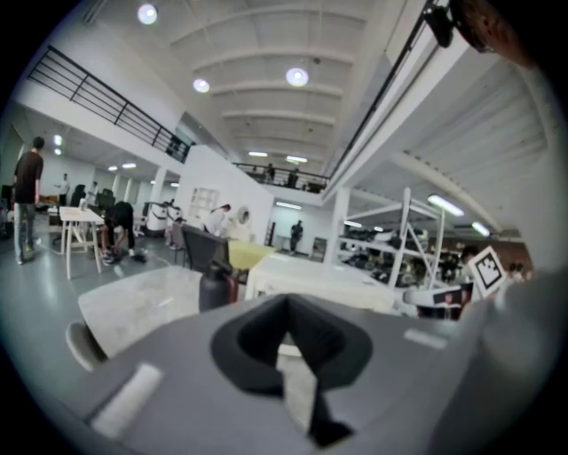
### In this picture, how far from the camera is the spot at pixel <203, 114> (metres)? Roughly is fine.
3.96

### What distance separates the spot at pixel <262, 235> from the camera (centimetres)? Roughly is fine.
394

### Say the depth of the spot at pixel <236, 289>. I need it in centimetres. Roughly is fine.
38

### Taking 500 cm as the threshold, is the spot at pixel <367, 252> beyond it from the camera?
no

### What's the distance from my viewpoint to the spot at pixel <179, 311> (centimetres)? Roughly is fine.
37

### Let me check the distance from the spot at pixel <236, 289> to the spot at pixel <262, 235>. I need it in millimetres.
3596

